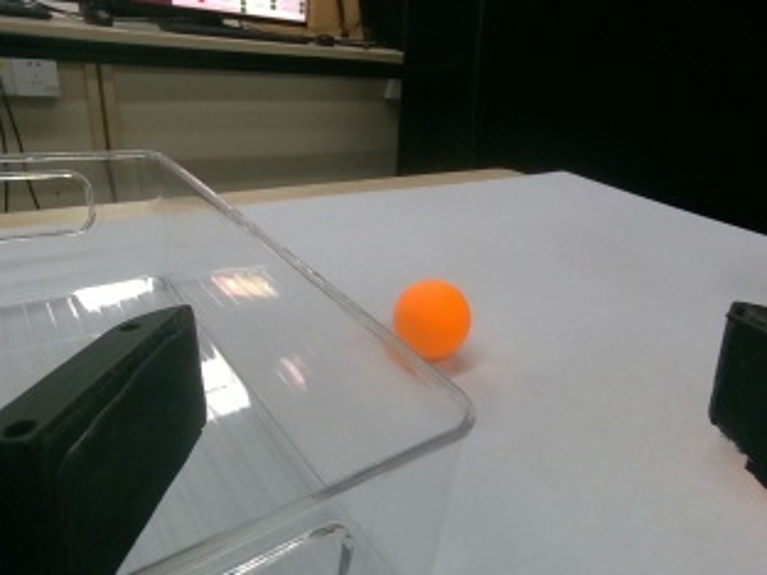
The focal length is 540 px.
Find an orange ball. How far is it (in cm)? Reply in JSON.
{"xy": [431, 315], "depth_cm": 26.2}
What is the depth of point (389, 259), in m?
0.396
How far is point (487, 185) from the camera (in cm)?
62.7
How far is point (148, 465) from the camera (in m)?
0.070
